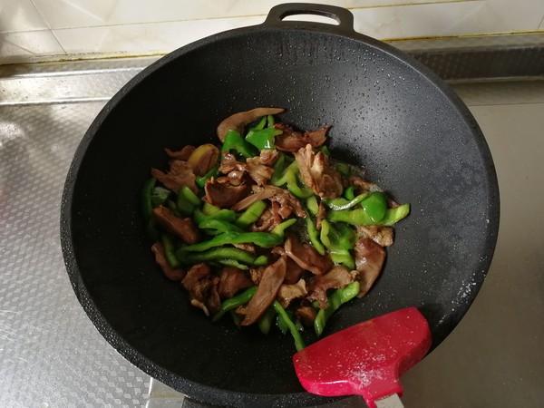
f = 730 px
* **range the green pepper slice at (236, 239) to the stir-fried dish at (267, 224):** 3.3 cm.
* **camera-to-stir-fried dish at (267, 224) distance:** 57.3 cm.
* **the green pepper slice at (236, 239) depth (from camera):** 55.3 cm.
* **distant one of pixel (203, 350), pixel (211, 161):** Pixel (211, 161).
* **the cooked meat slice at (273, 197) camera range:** 58.0 cm.
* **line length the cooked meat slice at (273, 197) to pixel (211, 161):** 6.5 cm.
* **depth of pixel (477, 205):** 49.4 cm.
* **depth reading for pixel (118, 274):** 52.4 cm.
